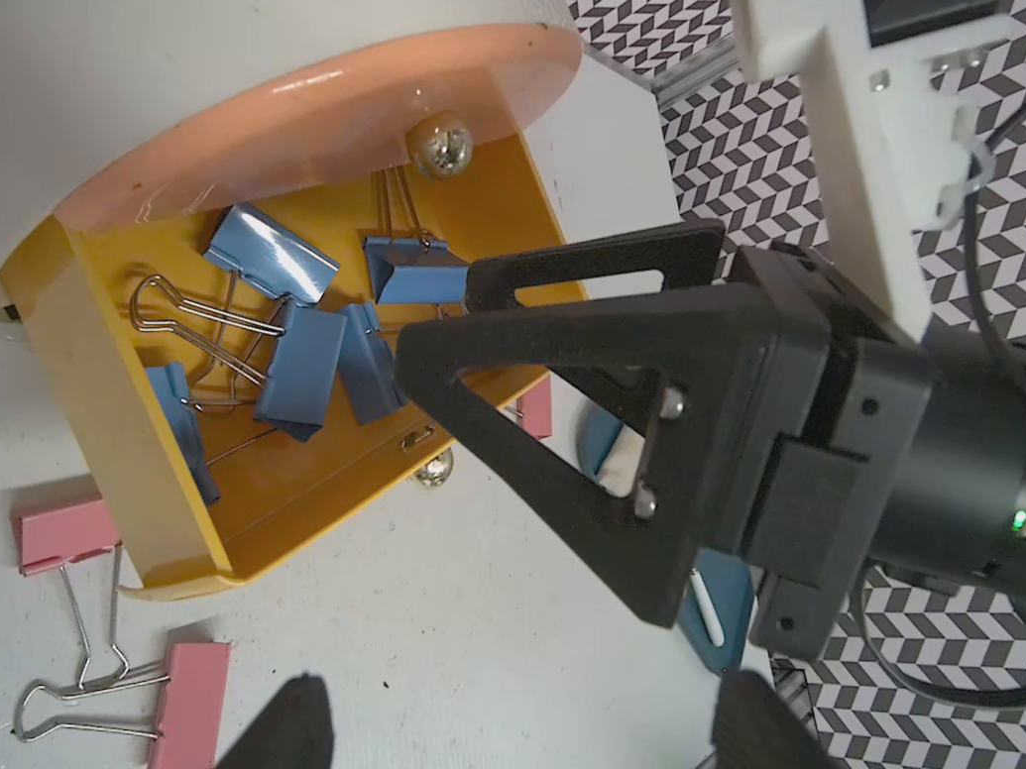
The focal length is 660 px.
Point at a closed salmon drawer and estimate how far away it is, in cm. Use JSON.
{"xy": [307, 130], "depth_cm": 18.5}
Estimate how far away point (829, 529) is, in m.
0.13
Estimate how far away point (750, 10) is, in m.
0.14
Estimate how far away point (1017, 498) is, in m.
0.14
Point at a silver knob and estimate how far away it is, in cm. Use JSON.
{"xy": [441, 148], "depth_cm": 23.1}
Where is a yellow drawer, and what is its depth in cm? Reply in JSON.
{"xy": [90, 396], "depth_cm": 21.4}
